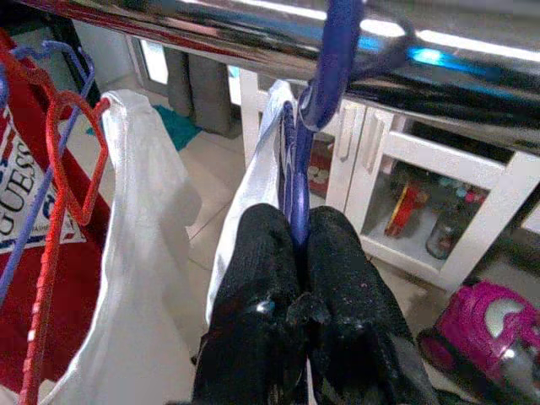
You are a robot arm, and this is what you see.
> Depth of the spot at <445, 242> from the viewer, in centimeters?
~93.0 cm.
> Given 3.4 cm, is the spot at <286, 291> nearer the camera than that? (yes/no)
No.
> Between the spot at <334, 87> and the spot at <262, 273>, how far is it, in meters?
~0.038 m.
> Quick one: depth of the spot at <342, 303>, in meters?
~0.061 m.
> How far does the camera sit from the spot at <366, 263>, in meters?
~0.070 m.
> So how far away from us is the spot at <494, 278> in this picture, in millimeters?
~1044 mm.
